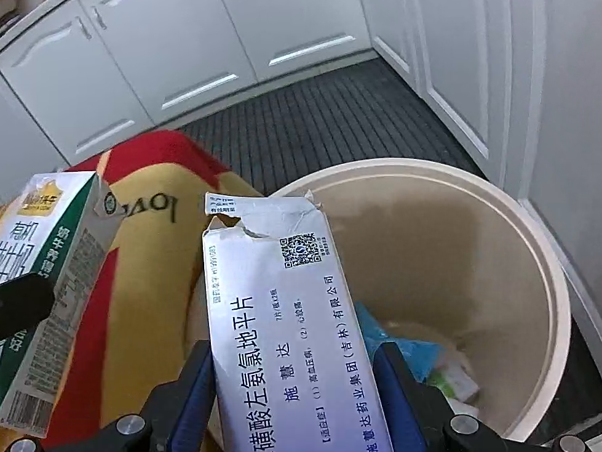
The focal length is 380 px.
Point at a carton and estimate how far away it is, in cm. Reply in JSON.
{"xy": [308, 447], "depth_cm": 8.7}
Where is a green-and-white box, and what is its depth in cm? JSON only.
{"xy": [58, 231], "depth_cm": 13.7}
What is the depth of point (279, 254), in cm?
12.5
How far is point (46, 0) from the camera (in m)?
0.900
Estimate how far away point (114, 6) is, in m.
1.002
